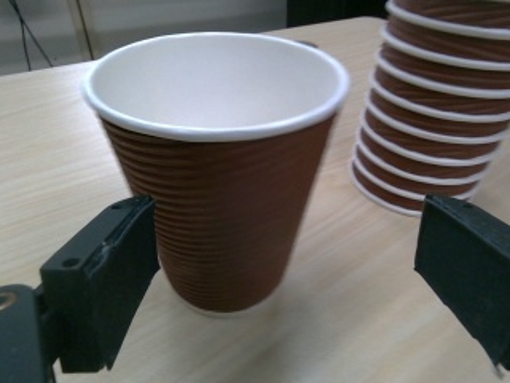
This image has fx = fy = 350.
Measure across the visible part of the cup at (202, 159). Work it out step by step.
Real size ≈ 7.4 cm
Edge pixels: (103, 125), (306, 196)
Apparent size = sqrt((306 - 103)^2 + (196 - 125)^2) = 215 px
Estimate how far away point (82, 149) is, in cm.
28.0
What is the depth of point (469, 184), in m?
0.211
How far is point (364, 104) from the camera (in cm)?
35.7
